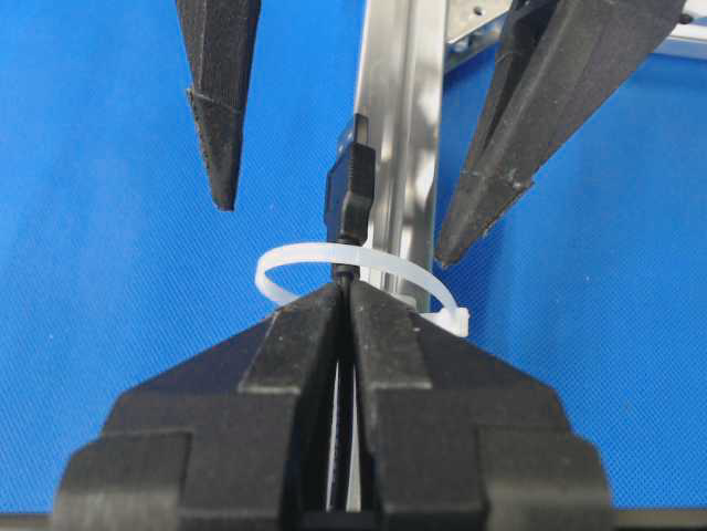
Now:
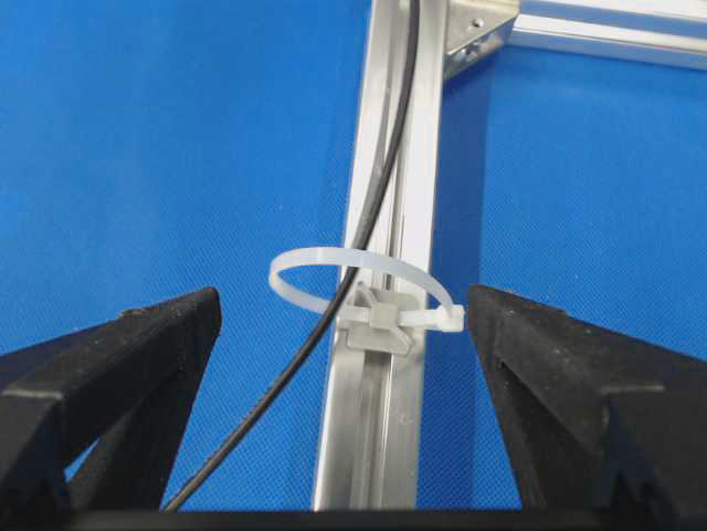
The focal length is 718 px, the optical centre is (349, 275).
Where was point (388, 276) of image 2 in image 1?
[387, 274]
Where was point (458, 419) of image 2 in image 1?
hidden
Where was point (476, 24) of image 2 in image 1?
[478, 12]
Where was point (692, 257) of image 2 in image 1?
out of view
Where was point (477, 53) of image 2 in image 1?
[479, 44]
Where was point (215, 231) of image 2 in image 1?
[202, 232]
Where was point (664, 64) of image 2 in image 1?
[675, 55]
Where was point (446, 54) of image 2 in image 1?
[447, 43]
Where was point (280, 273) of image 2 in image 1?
[267, 273]
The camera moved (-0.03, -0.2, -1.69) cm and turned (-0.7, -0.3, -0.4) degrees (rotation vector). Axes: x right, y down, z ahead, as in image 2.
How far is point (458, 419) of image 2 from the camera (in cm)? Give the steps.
Same point in image 1: hidden, so can't triangulate
Depth by eye ≈ 24.5 cm
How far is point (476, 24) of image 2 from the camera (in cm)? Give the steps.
Same point in image 1: (478, 12)
Lens distortion: small
With the camera's turn undone = (478, 12) rotated by (0.7, 0.3, 0.4) degrees = (484, 3)
Parallax in y = 3 - 24 = -21 px
Pixels from centre = 3 - 275 = -272 px
Depth = (focal length * move down - pixels from centre * move ahead) / parallax = (718 * (-0.2) - (-272) * (-1.69)) / (-21) = (-143.6 - 459.68) / (-21) = -603.28 / (-21) = 28.7 cm
